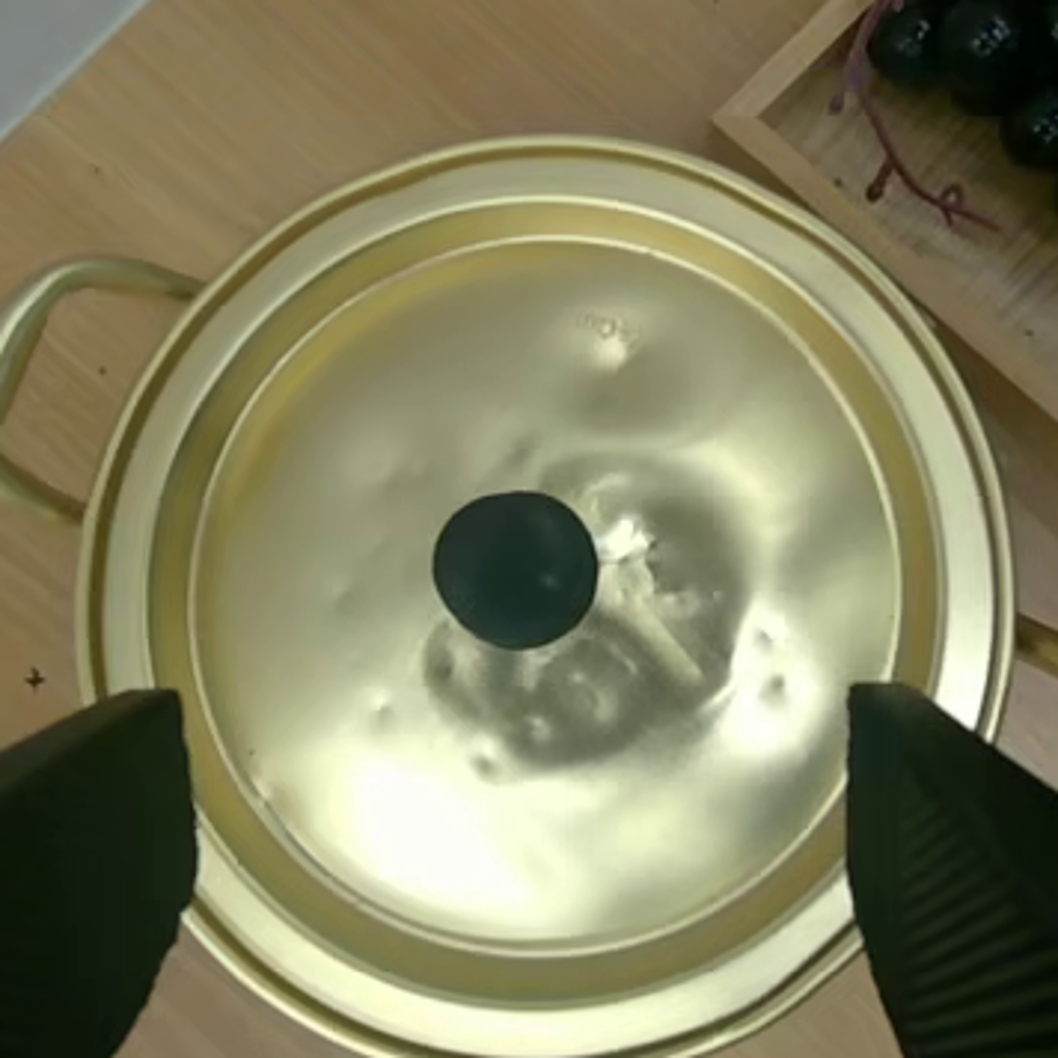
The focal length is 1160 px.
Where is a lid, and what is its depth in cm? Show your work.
Pixel: (471, 432)
Edges: (283, 1007), (785, 206)
Size in pixels = √((785 − 283)² + (1007 − 206)²) = 945 px
True size ≈ 17.2 cm
Depth = focal length × true size ÷ size in pixels = 1160 × 17.2 ÷ 945 = 21.1 cm
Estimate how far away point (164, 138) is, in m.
0.314
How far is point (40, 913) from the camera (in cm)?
8.8
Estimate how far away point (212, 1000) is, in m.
0.274
